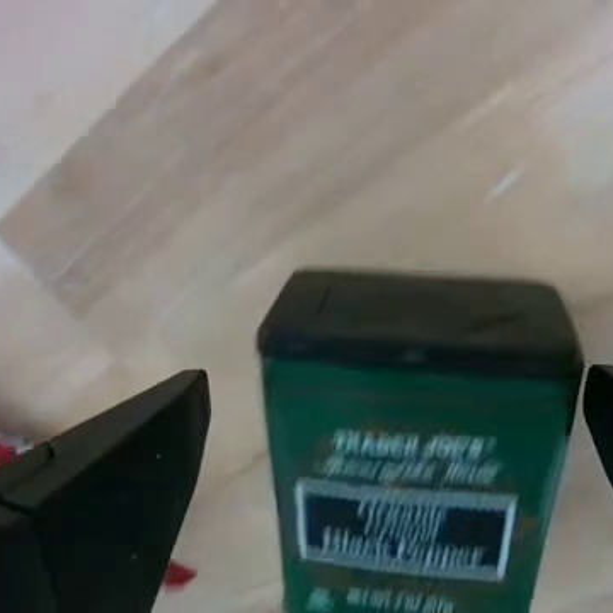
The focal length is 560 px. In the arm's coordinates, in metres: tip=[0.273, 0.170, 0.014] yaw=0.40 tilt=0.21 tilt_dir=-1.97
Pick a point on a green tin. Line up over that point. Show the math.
Green tin: pixel (416, 433)
Where the gripper would land: (412, 396)
Offset right in the picture ≈ 0.001 m
Offset up in the picture ≈ -0.001 m
Picture right, in the arm's axes = (cos(yaw), sin(yaw)) = (cos(0.40), sin(0.40)) = (0.921, 0.389)
Picture up, in the arm's axes = (-sin(yaw), cos(yaw)) = (-0.389, 0.921)
Move = offset right × picture right + offset up × picture up = 0.001 × (0.921, 0.389) + (-0.001) × (-0.389, 0.921) = (0.001, -0.001) m
Goal = tip + move = (0.273, 0.170) + (0.001, -0.001) = (0.274, 0.169) m
Distance to move = √(0.001² + (-0.001)²) = 0.001 m
Lined up before moving (within 0.02 m)? 0.001 < 0.02, so yes
